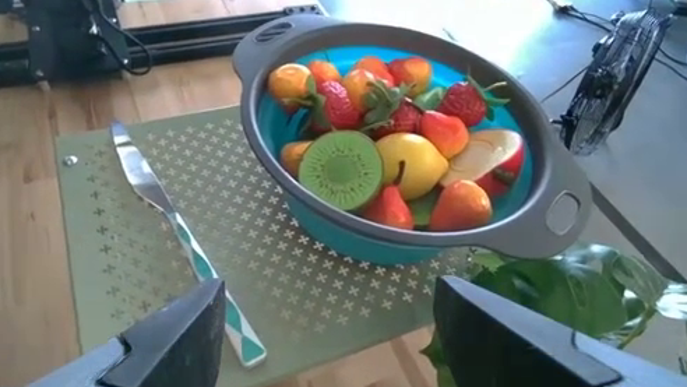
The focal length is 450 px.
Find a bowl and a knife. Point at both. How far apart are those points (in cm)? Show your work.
Bowl: pixel (539, 220), depth ≈ 24.1 cm
Knife: pixel (141, 178), depth ≈ 33.0 cm
Gap across the image ≈ 24.4 cm
Depth gap = 33.0 - 24.1 = 8.9 cm
Distance = √(gap across the image² + depth gap²) = √(24.4² + 8.9²) = 26.0 cm
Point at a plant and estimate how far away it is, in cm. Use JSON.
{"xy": [595, 289], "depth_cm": 23.1}
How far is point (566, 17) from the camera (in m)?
2.651
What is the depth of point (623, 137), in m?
2.034
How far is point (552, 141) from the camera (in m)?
0.279
